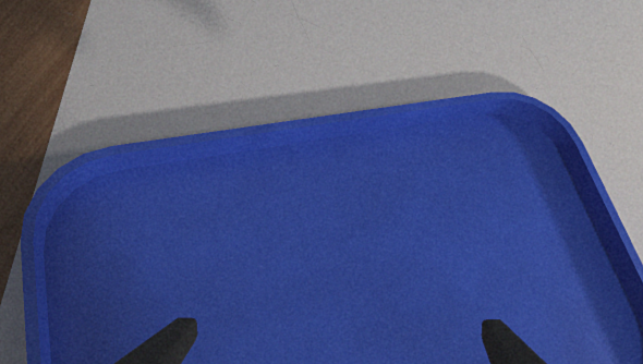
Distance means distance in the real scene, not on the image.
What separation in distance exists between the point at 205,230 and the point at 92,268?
5.3 centimetres

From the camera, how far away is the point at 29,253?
27.4 centimetres

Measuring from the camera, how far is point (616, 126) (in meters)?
0.369

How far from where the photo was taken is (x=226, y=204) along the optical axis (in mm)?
312

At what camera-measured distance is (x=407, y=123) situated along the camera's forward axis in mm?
344

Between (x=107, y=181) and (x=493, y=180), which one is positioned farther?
(x=493, y=180)

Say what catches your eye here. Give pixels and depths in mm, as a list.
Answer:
- tray [350, 278]: 301 mm

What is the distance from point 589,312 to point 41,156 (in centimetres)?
29.1

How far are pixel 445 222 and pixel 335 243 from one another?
0.061 m

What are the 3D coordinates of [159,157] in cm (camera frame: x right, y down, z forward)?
(-8.1, -1.2, 31.2)

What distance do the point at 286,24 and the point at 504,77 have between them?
5.53 inches

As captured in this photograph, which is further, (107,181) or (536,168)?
(536,168)

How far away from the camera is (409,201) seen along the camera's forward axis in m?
0.325

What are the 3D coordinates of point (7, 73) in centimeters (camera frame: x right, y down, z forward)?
(-16.6, -5.7, 33.5)

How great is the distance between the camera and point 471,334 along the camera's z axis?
0.967ft

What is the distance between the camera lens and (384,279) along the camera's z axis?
0.303m

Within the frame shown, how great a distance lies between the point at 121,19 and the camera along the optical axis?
36.1 cm
